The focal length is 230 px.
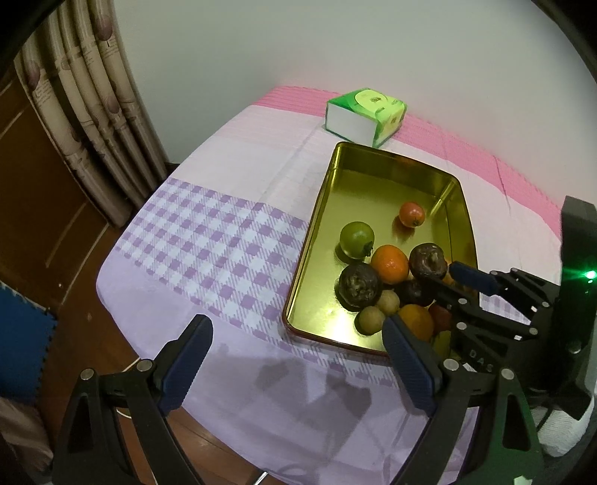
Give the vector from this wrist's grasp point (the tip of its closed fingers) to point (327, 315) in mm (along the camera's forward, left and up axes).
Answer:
(80, -29, -23)

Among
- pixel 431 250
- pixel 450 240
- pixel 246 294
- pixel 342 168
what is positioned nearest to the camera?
pixel 431 250

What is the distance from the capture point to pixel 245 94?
0.542m

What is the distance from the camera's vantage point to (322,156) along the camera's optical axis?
320mm

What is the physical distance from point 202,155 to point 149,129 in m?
0.790

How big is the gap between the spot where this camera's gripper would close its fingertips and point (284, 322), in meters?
0.036

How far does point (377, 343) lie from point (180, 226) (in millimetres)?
260

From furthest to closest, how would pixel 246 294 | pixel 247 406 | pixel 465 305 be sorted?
pixel 246 294
pixel 247 406
pixel 465 305

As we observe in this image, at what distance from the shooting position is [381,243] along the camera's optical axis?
24.8cm

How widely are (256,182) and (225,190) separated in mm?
43

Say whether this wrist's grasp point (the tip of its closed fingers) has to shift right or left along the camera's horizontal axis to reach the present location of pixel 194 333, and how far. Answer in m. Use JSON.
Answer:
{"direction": "left", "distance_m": 0.044}

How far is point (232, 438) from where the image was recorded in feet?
0.497

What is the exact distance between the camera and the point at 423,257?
7.46 inches

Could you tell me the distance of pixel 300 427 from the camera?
160mm

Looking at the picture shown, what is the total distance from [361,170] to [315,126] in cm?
14.3

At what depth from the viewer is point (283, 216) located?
0.863 ft

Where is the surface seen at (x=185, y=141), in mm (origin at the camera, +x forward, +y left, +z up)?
(809, 473, 474)

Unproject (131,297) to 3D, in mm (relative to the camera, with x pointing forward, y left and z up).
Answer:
(213, 192, -51)

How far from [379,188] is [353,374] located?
23.0 centimetres

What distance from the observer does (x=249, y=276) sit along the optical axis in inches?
8.96

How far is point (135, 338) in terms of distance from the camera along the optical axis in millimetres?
190

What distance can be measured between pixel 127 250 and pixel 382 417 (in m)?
0.347

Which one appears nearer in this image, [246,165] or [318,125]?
[246,165]

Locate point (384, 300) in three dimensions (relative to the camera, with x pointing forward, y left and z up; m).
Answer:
(0.197, -0.080, -0.043)

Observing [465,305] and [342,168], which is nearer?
[465,305]

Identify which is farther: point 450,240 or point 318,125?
point 318,125

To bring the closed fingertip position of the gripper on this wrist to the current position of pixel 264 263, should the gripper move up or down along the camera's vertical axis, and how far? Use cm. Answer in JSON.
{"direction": "up", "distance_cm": 2.5}
